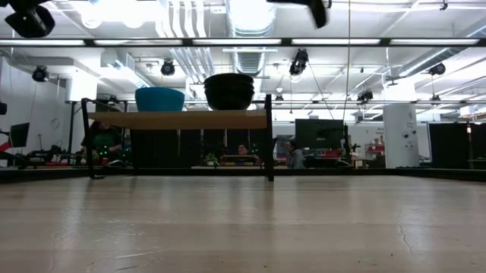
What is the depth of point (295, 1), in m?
0.43
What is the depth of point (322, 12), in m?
0.45
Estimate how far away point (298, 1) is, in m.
0.43
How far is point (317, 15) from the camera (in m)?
0.46
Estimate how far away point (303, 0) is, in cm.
42.8
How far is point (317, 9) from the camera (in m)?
0.47
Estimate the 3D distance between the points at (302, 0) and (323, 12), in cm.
5.4
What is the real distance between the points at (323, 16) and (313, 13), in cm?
3.0
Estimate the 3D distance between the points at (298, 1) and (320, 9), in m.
0.05
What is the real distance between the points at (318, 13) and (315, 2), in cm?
1.9
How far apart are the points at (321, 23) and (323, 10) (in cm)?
2.5
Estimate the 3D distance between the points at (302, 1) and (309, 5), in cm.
8.1
